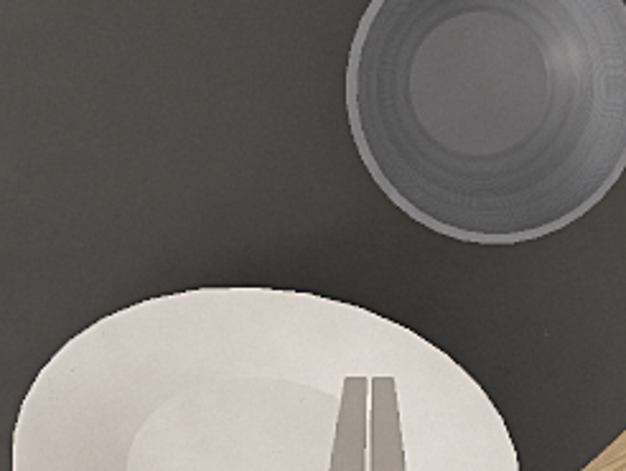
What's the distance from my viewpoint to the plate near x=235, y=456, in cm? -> 25.3cm.
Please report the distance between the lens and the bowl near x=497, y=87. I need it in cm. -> 21.1cm.
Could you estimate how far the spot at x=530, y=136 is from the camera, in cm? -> 21.4cm.
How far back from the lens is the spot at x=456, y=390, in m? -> 0.224m.
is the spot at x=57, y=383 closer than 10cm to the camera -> Nope.
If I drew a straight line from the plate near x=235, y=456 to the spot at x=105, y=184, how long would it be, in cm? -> 11.9cm.
